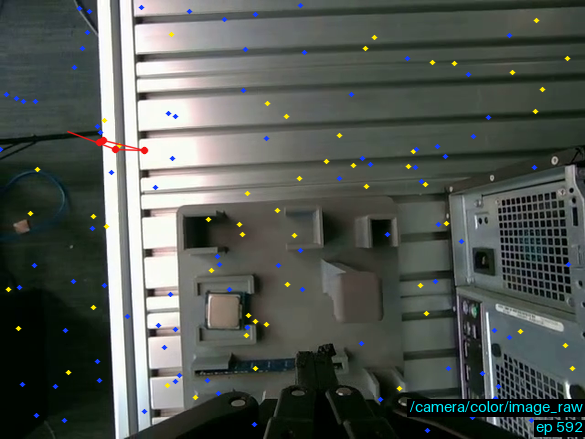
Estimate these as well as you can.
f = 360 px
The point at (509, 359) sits 277 mm from the camera.
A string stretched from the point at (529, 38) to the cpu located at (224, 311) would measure 420 mm.
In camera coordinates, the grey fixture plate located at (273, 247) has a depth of 359 mm.
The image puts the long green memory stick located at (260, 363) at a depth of 346 mm.
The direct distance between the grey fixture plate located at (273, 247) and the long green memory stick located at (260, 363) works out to 112 mm.
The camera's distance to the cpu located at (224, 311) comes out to 343 mm.
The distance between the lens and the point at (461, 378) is 350 mm.
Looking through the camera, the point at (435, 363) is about 366 mm away.
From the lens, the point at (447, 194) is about 367 mm away.
